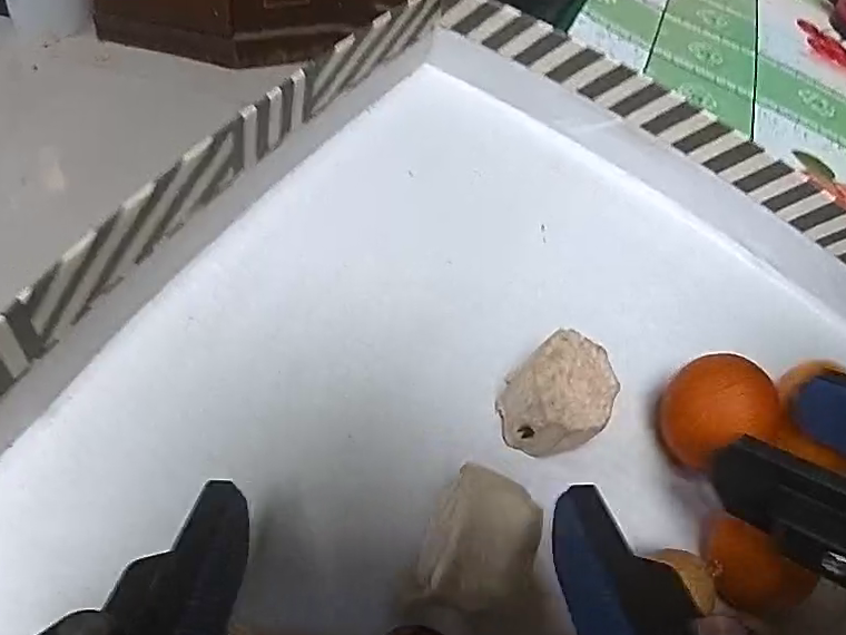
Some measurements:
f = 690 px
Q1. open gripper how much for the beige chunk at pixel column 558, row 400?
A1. 1.2 inches

